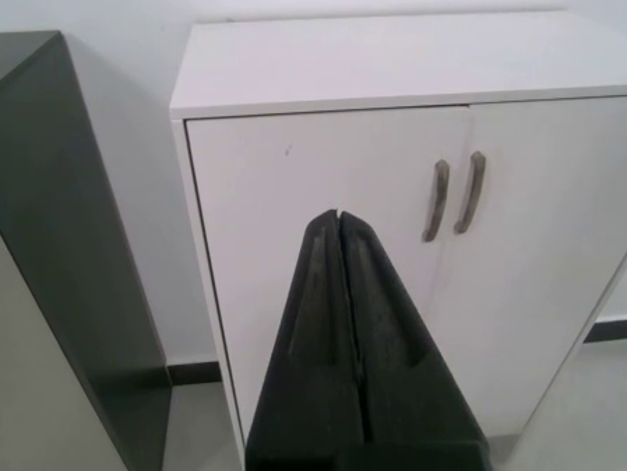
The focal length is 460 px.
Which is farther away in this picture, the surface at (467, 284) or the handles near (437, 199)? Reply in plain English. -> Of the two, the surface at (467, 284) and the handles near (437, 199), the farther is the surface at (467, 284).
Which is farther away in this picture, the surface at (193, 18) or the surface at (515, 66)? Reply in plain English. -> Of the two, the surface at (193, 18) and the surface at (515, 66), the farther is the surface at (193, 18).
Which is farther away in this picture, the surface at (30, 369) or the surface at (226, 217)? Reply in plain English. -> Of the two, the surface at (30, 369) and the surface at (226, 217), the farther is the surface at (30, 369).
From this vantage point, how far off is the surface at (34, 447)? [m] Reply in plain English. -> Along the camera's viewing axis, the surface at (34, 447) is 0.614 m out.
